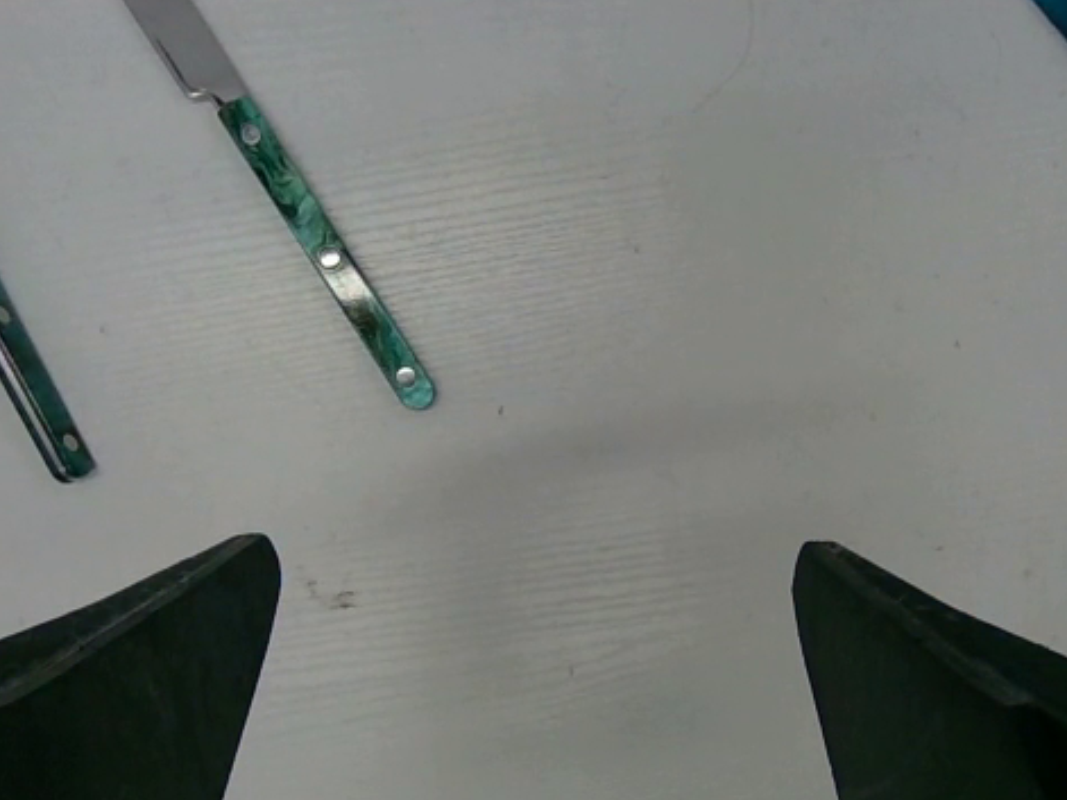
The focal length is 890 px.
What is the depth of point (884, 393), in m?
0.309
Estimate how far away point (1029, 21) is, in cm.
30.1
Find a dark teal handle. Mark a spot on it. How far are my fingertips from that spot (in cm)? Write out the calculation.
Where the fingertips would meet: at (535, 558), depth ≈ 14.9 cm
Dark teal handle: at (248, 125), depth ≈ 28.1 cm
Ahead = object depth - fingertip depth = 28.1 - 14.9 = 13.2 cm
Right of the fingertips ≈ -9.7 cm
Down from the fingertips ≈ -12.3 cm
Distance = sqrt(ahead^2 + right^2 + down^2) = sqrt(13.2^2 + (-9.7)^2 + (-12.3)^2) = 20.5 cm
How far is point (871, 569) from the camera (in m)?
0.125
